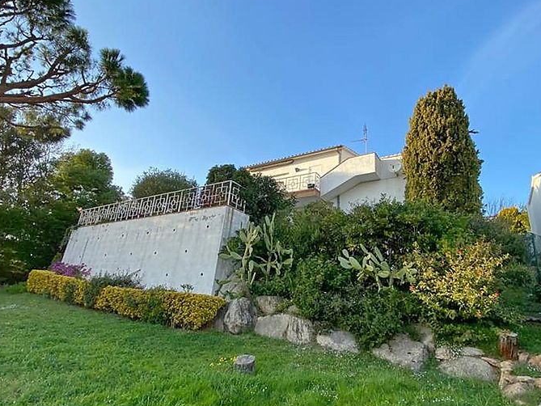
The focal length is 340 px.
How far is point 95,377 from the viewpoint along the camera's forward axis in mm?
4676

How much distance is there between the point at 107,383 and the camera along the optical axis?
446cm

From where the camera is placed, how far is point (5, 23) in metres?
11.0

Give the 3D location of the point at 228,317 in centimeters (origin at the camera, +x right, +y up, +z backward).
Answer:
(-104, -287, -863)

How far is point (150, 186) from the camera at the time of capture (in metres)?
17.8

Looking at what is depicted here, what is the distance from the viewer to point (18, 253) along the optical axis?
17031 millimetres

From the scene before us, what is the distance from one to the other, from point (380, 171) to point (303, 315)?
40.3 feet

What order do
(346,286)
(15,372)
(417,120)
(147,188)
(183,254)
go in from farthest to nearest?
1. (147,188)
2. (417,120)
3. (183,254)
4. (346,286)
5. (15,372)

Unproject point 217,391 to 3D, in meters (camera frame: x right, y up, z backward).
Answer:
(-0.63, -2.29, -4.16)

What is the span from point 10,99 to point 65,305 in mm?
7350

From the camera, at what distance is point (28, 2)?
10597 millimetres

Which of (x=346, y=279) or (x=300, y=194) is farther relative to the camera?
(x=300, y=194)

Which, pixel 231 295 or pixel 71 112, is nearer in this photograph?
pixel 231 295

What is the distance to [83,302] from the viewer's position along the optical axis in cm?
1140

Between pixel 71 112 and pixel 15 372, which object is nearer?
pixel 15 372

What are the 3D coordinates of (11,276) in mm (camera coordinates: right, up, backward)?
(-12710, -3608, -17000)

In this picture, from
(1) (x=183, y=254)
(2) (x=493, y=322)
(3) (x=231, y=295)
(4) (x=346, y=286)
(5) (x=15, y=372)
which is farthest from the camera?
(1) (x=183, y=254)

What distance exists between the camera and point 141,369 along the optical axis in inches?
202

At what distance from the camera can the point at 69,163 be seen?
826 inches

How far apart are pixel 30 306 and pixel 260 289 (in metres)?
7.42

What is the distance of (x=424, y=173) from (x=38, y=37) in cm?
1437

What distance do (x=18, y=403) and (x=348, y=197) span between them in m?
17.0

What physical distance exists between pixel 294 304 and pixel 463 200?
8196 millimetres
